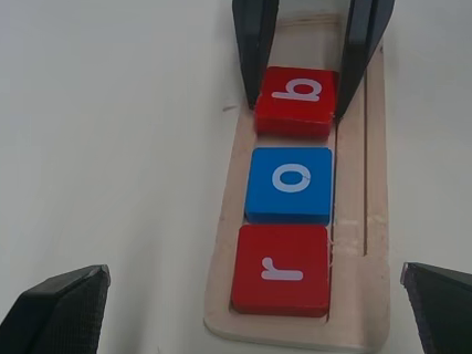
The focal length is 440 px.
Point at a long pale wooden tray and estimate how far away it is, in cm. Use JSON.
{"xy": [306, 41], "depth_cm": 20.4}
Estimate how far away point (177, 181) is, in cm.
18.1
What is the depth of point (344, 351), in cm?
13.4
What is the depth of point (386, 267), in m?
0.142
